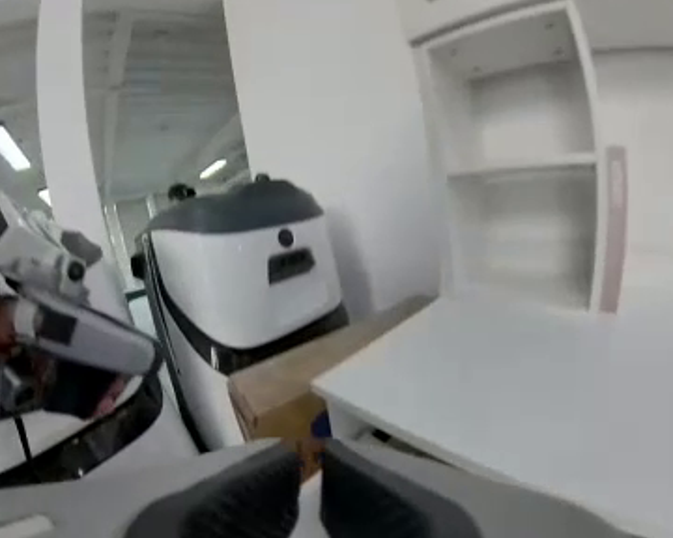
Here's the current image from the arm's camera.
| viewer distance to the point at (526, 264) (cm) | 65.9 |
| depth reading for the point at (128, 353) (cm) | 13.7 |
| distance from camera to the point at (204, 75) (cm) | 244.2 |
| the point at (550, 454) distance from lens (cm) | 18.7 |
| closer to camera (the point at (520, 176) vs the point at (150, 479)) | point at (150, 479) |
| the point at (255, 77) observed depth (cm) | 127.9 |
